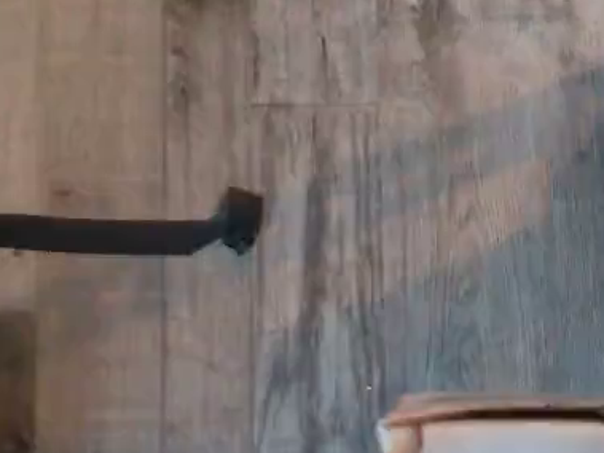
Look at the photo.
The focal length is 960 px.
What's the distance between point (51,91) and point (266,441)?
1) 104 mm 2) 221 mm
2

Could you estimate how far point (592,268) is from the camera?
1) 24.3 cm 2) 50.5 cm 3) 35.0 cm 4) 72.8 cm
2

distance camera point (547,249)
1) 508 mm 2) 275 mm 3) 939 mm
1

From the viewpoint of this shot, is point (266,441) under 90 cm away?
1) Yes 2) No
1

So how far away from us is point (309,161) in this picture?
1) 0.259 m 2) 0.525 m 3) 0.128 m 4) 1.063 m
2

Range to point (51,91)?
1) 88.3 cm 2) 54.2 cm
2

